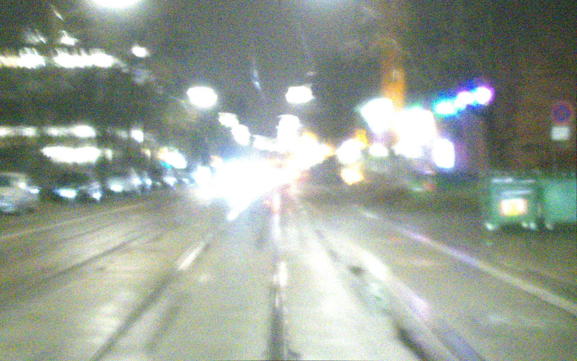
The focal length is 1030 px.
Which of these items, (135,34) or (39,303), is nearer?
(39,303)

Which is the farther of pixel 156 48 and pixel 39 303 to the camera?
pixel 156 48

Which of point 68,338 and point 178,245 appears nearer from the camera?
point 68,338

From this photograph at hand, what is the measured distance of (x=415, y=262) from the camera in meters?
18.0

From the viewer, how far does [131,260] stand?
17.6 m

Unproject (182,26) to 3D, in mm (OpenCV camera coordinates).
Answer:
(-5537, -7987, 54961)

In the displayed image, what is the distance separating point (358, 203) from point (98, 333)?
56.1 meters

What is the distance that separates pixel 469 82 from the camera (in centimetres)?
3724

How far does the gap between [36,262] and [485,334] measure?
976 cm

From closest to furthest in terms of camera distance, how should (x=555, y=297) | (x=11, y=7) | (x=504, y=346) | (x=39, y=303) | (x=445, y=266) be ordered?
(x=504, y=346) < (x=39, y=303) < (x=555, y=297) < (x=445, y=266) < (x=11, y=7)

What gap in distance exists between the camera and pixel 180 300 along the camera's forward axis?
490 inches

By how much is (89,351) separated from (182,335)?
3.68ft

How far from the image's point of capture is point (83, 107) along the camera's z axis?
188 feet

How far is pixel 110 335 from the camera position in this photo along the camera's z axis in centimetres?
954

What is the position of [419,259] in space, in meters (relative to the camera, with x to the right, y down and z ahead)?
(2.43, 1.50, 18.83)

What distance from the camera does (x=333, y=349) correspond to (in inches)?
356

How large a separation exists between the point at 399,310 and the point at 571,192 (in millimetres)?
13128

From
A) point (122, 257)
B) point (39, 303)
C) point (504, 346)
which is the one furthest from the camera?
point (122, 257)

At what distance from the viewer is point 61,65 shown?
40.1 m

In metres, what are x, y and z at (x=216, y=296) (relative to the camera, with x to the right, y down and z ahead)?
(-0.86, 1.46, 12.67)

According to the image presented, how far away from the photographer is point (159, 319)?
1082cm

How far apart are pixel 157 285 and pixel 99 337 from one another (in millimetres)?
4385

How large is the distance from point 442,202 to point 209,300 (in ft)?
83.8
